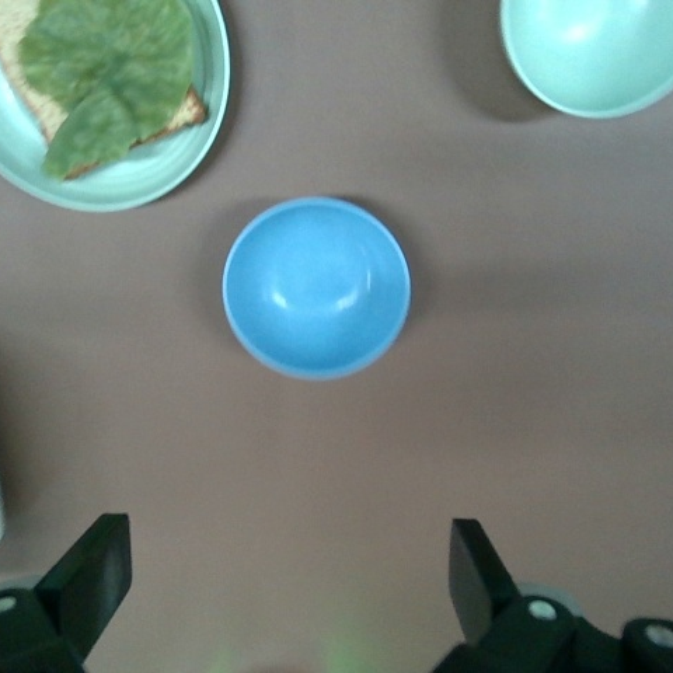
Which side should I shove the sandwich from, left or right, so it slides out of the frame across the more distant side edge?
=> left
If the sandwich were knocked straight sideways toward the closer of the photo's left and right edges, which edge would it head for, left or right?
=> left
